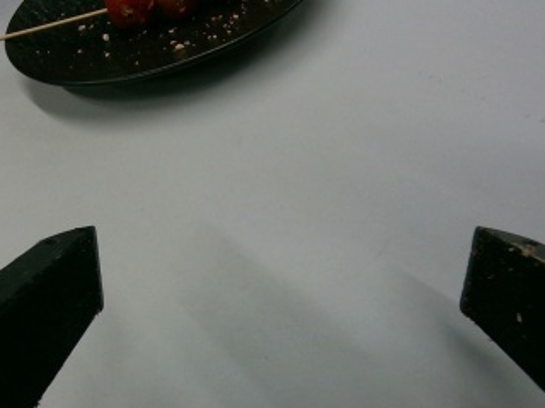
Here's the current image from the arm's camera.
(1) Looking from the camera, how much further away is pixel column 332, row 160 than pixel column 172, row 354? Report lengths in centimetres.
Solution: approx. 3.6 centimeters
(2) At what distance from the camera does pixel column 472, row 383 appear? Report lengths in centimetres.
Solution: approx. 10.0 centimeters
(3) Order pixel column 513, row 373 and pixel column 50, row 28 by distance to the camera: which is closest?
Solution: pixel column 513, row 373
